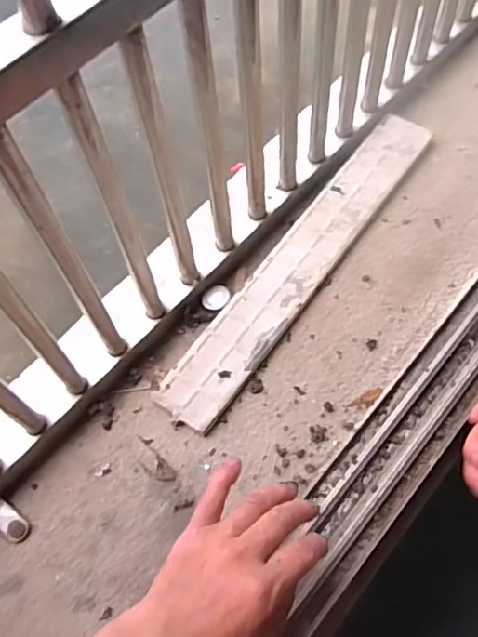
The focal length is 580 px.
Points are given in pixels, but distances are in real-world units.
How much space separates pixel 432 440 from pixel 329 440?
88 mm

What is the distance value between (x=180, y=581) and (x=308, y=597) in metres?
0.122

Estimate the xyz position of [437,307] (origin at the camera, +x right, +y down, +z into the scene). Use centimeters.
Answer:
(19.5, -1.0, 55.3)

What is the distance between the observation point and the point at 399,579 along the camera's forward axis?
1.297 meters

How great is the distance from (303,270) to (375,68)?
0.785ft

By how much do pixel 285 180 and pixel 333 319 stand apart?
16.3cm

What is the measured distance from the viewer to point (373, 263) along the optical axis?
585 millimetres

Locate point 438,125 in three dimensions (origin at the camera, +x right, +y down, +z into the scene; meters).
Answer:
(0.235, -0.225, 0.684)

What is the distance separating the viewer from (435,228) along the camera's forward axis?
0.600 metres

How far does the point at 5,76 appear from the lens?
0.307 meters

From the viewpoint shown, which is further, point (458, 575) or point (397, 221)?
point (458, 575)

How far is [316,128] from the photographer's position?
1.991 ft

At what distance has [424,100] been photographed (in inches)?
27.80

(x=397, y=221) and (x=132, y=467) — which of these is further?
(x=397, y=221)

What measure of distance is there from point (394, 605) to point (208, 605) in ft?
3.832

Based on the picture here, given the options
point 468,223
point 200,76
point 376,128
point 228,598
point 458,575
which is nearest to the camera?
point 228,598

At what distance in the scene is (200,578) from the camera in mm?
326

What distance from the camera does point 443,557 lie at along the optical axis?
4.118 ft

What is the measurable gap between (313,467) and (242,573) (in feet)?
0.581

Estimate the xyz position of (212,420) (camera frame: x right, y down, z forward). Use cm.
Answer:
(-2.3, 9.3, 51.6)

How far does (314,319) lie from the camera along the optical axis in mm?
564

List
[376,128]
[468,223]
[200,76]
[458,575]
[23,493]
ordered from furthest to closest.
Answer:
1. [458,575]
2. [376,128]
3. [468,223]
4. [23,493]
5. [200,76]

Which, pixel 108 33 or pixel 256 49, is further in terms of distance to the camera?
pixel 256 49
